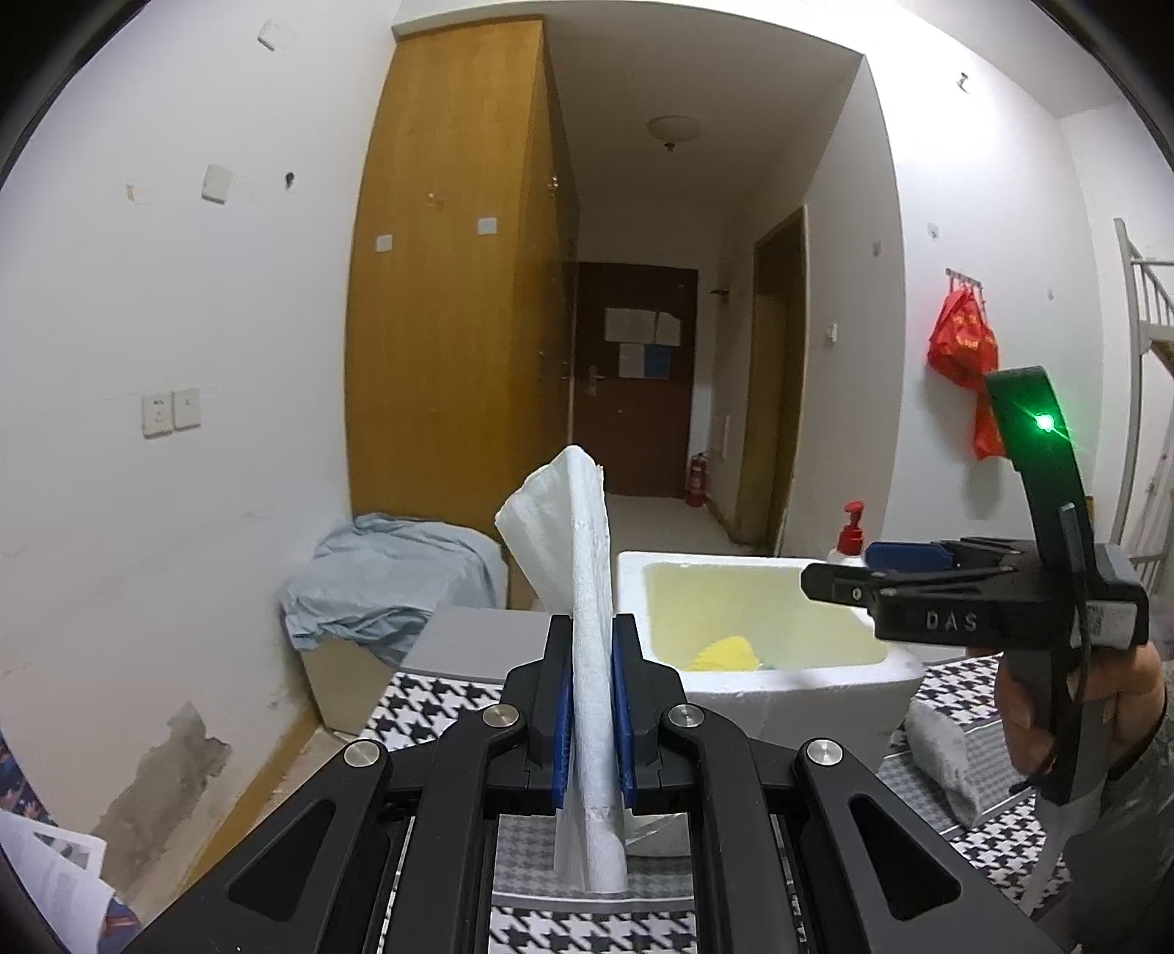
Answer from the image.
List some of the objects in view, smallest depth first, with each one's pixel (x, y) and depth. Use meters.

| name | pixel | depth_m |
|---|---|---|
| white foam box | [833, 679] | 0.196 |
| yellow sponge | [735, 653] | 0.308 |
| wooden wardrobe | [458, 343] | 1.293 |
| brown door | [779, 326] | 2.503 |
| white paper sheet | [668, 332] | 3.607 |
| white paper sheet | [621, 325] | 3.607 |
| white paper sheet | [631, 358] | 3.687 |
| fire extinguisher | [697, 472] | 3.770 |
| brown door | [633, 398] | 3.785 |

